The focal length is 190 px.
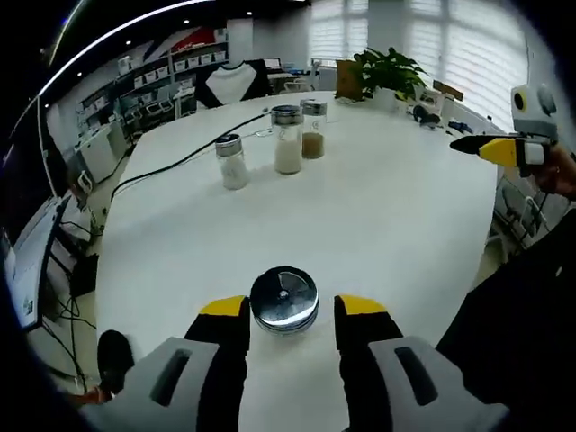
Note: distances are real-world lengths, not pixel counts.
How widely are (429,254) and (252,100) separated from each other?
1063 millimetres

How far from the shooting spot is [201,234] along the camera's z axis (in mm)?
251

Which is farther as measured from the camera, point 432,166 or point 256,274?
point 432,166

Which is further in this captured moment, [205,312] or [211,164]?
[211,164]

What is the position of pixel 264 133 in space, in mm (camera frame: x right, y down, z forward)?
(-86, -231, 503)

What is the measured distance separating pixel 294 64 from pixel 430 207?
3964 mm

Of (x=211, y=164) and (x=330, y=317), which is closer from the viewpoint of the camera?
(x=330, y=317)

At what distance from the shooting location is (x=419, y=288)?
0.187 meters

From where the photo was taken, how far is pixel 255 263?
0.221 meters

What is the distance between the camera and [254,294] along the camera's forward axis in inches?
4.17

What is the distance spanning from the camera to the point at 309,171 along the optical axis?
1.187 ft

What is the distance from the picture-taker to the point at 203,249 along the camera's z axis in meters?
0.232

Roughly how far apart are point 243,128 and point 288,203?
398 mm

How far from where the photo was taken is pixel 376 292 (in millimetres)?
190

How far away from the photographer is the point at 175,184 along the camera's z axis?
0.344 meters

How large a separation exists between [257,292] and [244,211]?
192 millimetres

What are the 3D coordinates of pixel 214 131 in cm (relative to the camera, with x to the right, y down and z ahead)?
(-26.5, -27.5, 54.9)

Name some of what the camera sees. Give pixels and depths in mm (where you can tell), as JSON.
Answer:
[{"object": "potted plant", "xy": [387, 70], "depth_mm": 619}, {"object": "seasoning bottle", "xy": [284, 299], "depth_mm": 103}, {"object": "white table", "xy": [397, 225], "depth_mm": 261}, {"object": "black cable", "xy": [180, 161]}]
